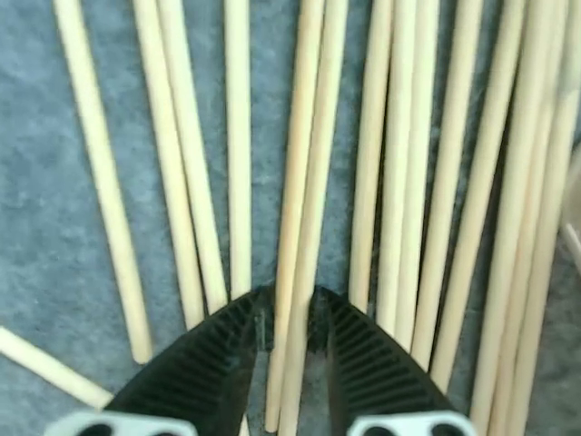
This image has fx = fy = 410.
Comparing how far pixel (136, 272) and pixel (123, 391) are from the camera, the nearer is pixel (123, 391).
Relative to the camera, pixel (240, 303) sits at a depth of 11.1 cm.
The camera depth at pixel (85, 40) is 9.9 cm.
Pixel (81, 120) sits 10.6 cm from the camera.
The camera's distance to pixel (475, 25) comes out to 9.9 cm.
As far as I can tell, pixel (266, 260) is 11.7 cm from the camera.
